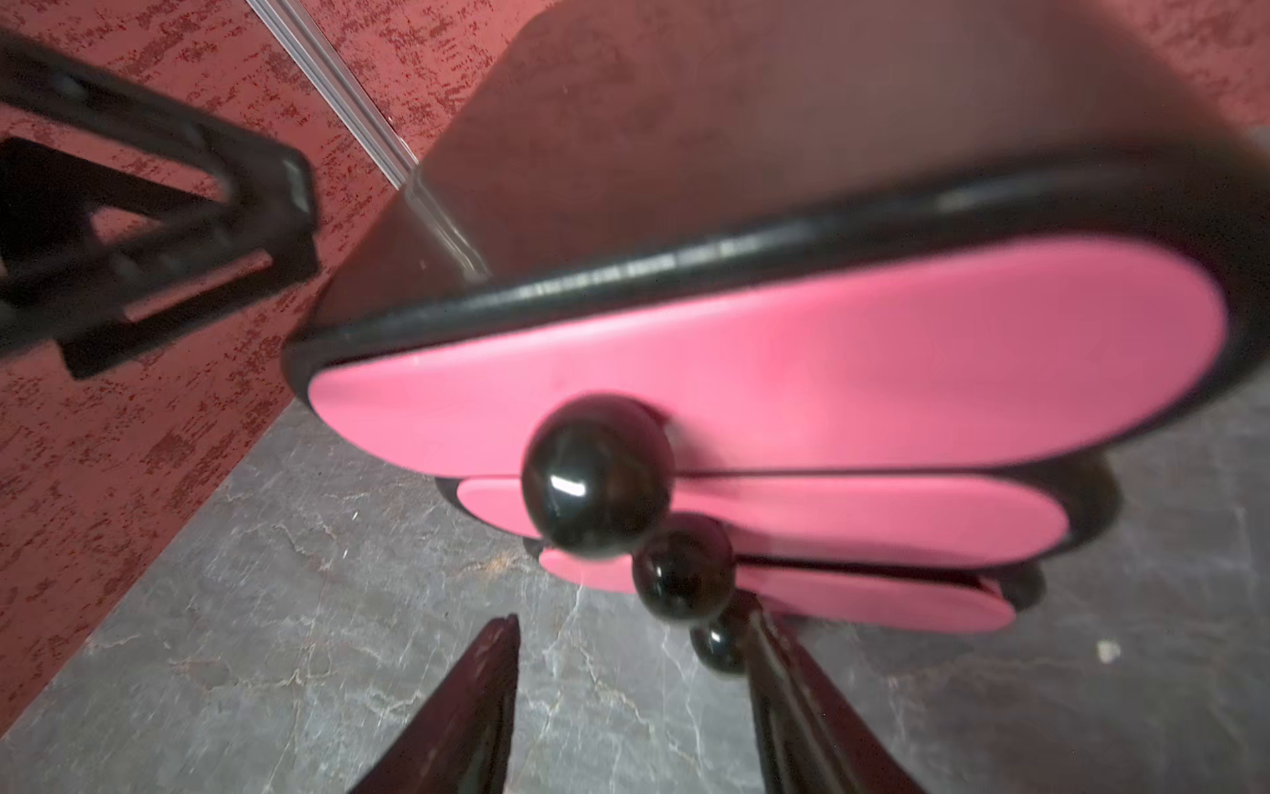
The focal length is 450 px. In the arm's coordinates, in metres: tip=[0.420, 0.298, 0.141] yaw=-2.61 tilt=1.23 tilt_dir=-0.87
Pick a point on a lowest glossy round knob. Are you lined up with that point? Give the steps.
Lowest glossy round knob: pixel (719, 646)
Spot straight below the gripper: (753, 725)
Offset right in the picture ≈ 0.000 m
Offset up in the picture ≈ 0.017 m
Picture right, in the arm's axes = (cos(yaw), sin(yaw)) = (cos(-2.61), sin(-2.61)) = (-0.862, -0.507)
Picture up, in the arm's axes = (-sin(yaw), cos(yaw)) = (0.507, -0.862)
Move = offset right × picture right + offset up × picture up = 0.000 × (-0.862, -0.507) + 0.017 × (0.507, -0.862) = (0.009, -0.015) m
Goal = tip + move = (0.420, 0.298) + (0.009, -0.015) = (0.429, 0.283) m
Length of the move = √(0.009² + (-0.015)²) = 0.017 m
Lined up (within 0.02 m)? 0.017 < 0.02, so yes
